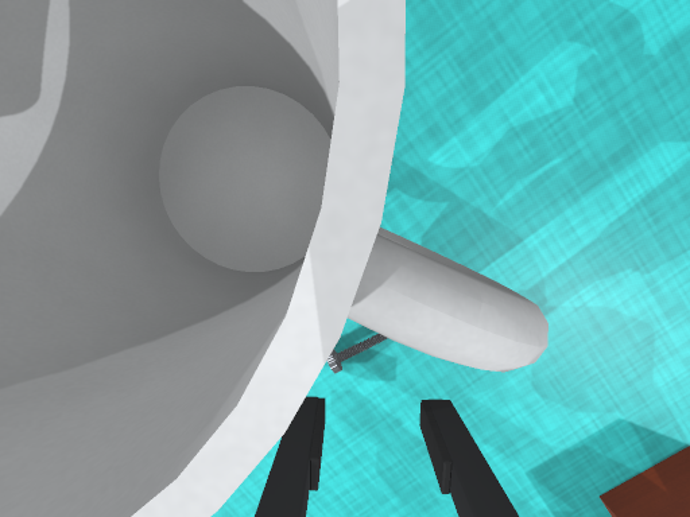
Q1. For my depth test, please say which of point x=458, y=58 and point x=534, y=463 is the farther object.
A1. point x=534, y=463

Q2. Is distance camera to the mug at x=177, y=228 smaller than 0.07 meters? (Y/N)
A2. N

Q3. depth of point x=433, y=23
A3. around 0.113 meters

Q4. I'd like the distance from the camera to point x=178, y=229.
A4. around 0.120 meters

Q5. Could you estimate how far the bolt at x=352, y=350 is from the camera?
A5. around 0.126 meters

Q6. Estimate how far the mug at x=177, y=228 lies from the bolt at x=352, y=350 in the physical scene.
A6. around 0.080 meters

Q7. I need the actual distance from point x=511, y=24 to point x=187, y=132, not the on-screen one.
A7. around 0.119 meters

